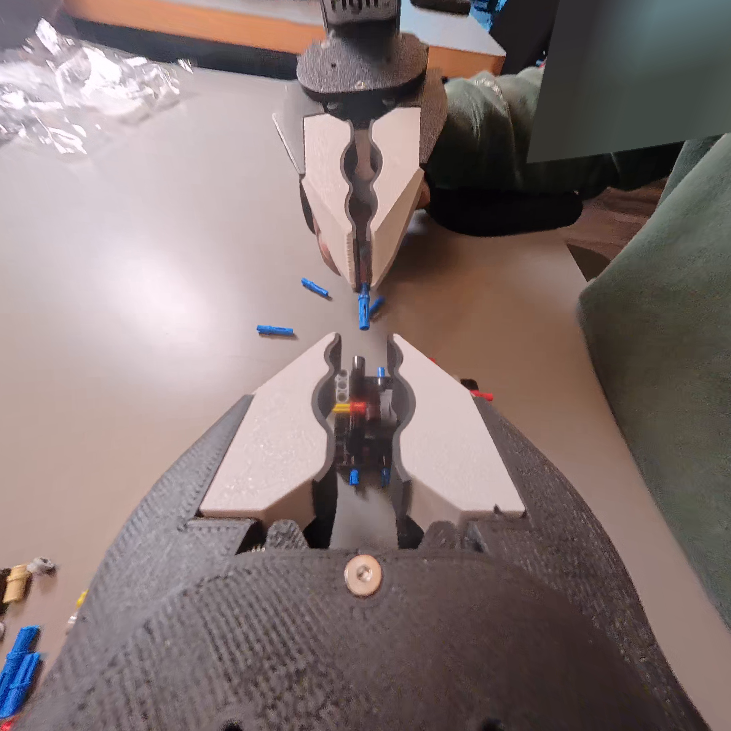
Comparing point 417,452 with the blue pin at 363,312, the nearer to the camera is point 417,452.
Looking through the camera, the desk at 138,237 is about 252 mm away.
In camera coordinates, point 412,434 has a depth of 82 mm.
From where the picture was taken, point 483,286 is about 264 mm away.
